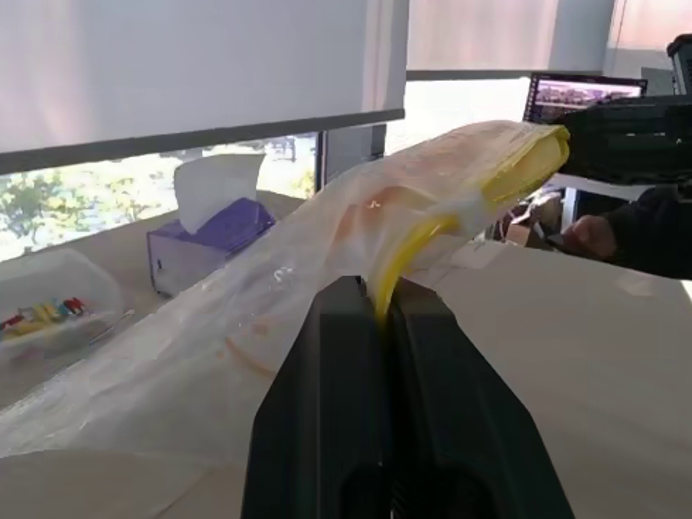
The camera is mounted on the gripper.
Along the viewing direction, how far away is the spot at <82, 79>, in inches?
29.9 inches
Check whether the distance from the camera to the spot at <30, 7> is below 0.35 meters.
No
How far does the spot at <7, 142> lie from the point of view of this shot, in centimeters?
70.1 centimeters
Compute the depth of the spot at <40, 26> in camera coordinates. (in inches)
27.8 inches
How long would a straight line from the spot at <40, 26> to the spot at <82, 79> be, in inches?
3.3 inches
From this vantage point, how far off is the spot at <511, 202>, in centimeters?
11.4 centimeters
